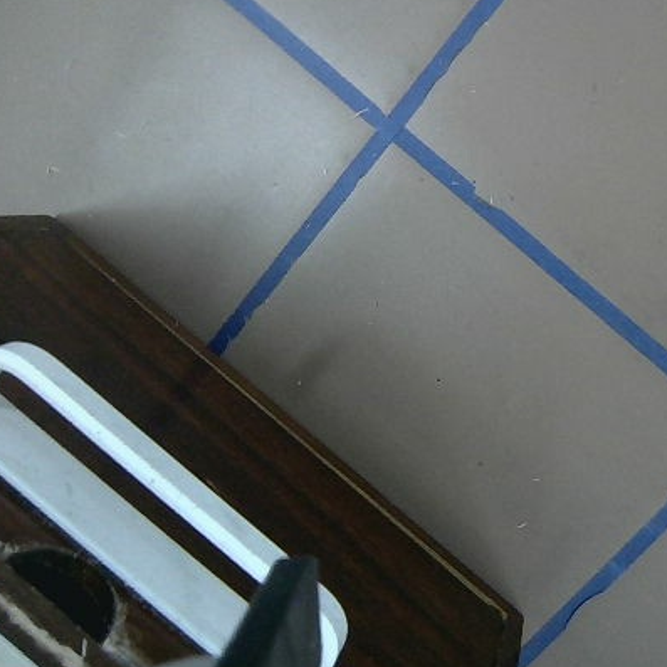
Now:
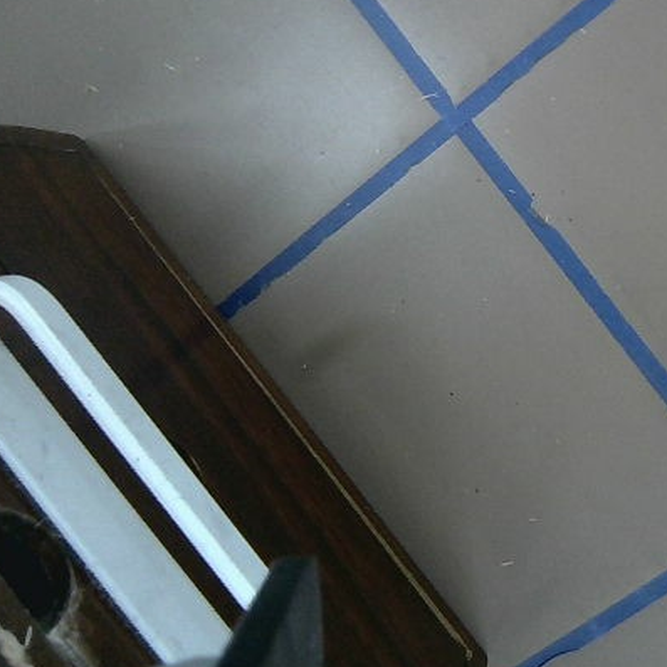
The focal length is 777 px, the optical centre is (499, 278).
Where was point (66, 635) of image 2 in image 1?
[118, 643]
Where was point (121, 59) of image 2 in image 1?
[75, 137]
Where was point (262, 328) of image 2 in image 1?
[255, 356]
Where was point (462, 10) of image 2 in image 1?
[374, 27]
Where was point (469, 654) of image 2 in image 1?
[504, 615]
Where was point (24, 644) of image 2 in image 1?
[81, 654]
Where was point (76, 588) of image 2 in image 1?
[120, 604]
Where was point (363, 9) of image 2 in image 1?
[285, 45]
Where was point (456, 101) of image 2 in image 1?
[386, 112]
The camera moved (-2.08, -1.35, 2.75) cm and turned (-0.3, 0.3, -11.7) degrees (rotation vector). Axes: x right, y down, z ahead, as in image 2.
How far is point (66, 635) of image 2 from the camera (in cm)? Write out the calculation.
In image 1: (118, 643)
Lens distortion: small
Without the rotation = (118, 643) rotated by (0.3, -0.3, 11.7) degrees = (48, 554)
Shift in y = 554 - 635 = -81 px
Pixels from centre = 554 - 278 = 276 px
Depth = (focal length × move down - pixels from centre × move ahead) / shift = (777 × (-1.35) - 276 × 2.75) / (-81) = (-1048.95 - 759) / (-81) = -1807.95 / (-81) = 22.3 cm
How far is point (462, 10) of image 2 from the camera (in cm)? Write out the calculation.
In image 1: (374, 27)
Lens distortion: small
Without the rotation = (374, 27) rotated by (0.3, -0.3, 11.7) degrees = (424, 2)
Shift in x = 424 - 462 = -38 px
Pixels from centre = 424 - 499 = -75 px
Depth = (focal length × move right - pixels from centre × move ahead) / shift = (777 × (-2.08) - (-75) × 2.75) / (-38) = (-1616.16 - (-206.25)) / (-38) = -1409.91 / (-38) = 37.1 cm
